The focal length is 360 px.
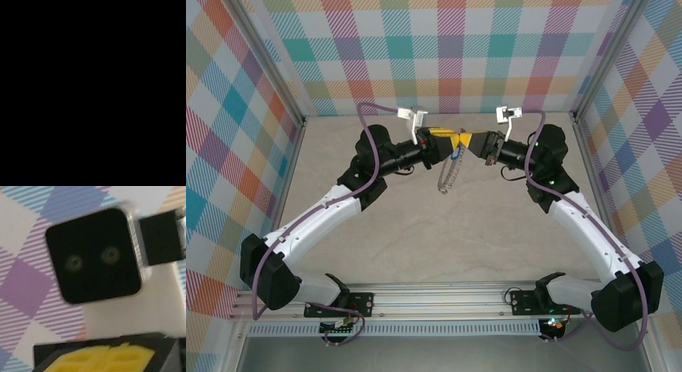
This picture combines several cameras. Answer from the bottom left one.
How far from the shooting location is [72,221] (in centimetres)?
16.9

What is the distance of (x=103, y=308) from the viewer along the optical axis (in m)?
0.181

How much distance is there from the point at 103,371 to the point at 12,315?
590 mm

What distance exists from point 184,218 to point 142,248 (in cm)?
2.3

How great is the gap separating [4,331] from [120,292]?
1.859ft

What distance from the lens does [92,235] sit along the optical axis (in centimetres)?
16.8

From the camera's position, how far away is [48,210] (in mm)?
667

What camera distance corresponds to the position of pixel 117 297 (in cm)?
17.3

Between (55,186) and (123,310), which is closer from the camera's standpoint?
(123,310)

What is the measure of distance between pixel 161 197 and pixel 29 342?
0.349 metres

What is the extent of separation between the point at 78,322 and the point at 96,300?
0.509 m

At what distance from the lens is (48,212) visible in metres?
0.667

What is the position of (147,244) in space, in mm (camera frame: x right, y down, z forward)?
(24, -15, 173)

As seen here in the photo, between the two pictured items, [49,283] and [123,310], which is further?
[49,283]

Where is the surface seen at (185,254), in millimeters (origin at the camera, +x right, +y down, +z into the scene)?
(39, -10, 171)

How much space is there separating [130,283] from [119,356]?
0.040 metres

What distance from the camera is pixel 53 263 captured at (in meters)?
0.175

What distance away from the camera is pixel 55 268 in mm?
176

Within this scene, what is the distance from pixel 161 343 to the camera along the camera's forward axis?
14.4 cm

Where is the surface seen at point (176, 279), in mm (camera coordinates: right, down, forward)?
(38, 1, 179)
